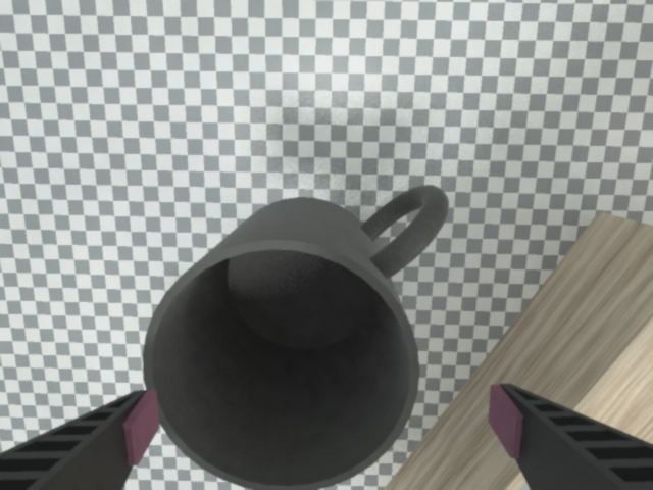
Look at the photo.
Of the mug @ column 292, row 344 and the spot at pixel column 371, row 224, the camera is farther from the mug @ column 292, row 344.
Relative to the camera, the spot at pixel column 52, row 140 sits at a depth of 23.8 centimeters.
From the lens, the spot at pixel column 592, row 156 is about 23.5 centimeters away.
